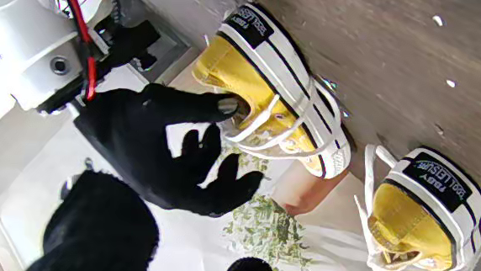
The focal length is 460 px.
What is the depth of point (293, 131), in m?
0.395
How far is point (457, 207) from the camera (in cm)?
28.5
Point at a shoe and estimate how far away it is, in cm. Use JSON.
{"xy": [250, 66], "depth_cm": 33.9}
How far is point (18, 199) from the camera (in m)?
0.859
